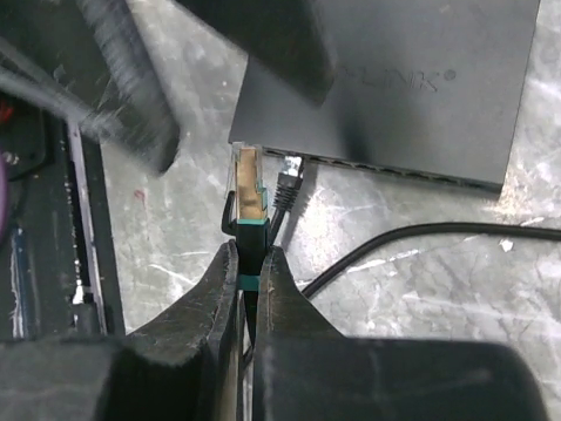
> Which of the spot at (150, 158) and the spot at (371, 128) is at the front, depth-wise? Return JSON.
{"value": "spot at (150, 158)"}
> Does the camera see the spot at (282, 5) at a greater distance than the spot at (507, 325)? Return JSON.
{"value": false}
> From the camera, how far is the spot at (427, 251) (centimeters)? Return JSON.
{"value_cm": 25.9}
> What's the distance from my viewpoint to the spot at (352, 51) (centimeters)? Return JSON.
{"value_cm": 26.6}
